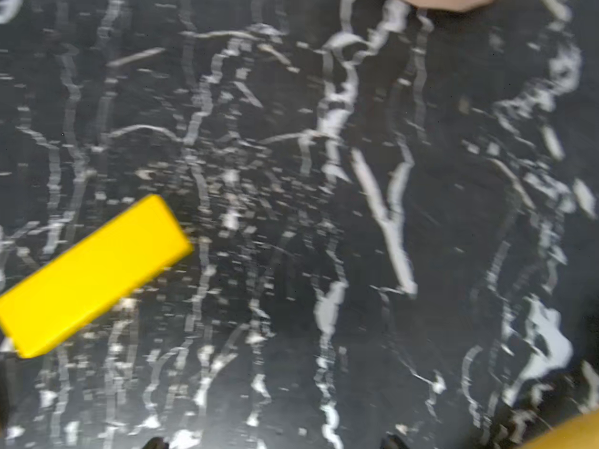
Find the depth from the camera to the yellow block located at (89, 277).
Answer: The yellow block located at (89, 277) sits about 15.2 cm away.
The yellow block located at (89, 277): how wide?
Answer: It's about 3.2 cm across.
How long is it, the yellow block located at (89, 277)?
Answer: About 9.2 cm, I think.
